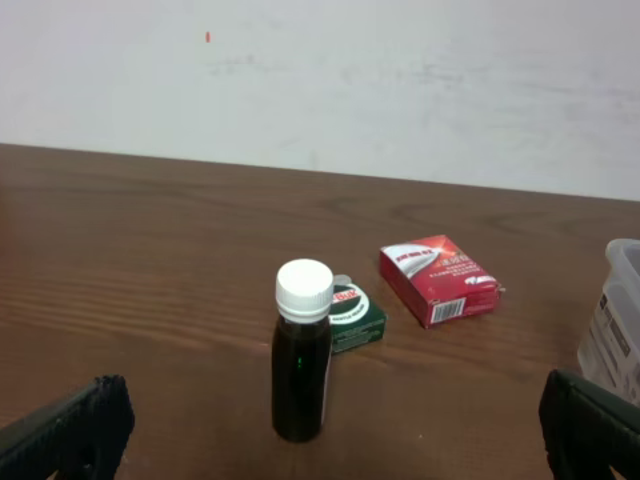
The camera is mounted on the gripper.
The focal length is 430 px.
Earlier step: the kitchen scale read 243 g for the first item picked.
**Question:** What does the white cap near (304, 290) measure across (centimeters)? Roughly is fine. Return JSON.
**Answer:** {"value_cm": 3}

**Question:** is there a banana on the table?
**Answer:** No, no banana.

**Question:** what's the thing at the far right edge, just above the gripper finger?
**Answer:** It's a translucent plastic container with some dark printing on its side.

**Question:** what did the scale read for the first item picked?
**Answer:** 243 g

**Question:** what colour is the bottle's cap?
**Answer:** The cap is white.

